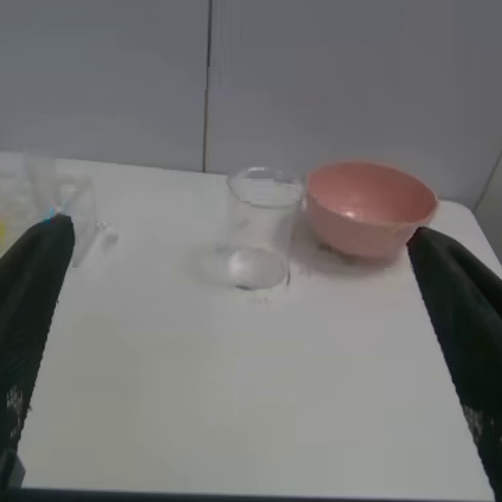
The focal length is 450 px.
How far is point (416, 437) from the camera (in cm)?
35.8
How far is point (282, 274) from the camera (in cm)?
50.5
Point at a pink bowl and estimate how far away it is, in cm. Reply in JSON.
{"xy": [371, 202], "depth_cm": 56.9}
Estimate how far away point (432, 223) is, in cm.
59.7
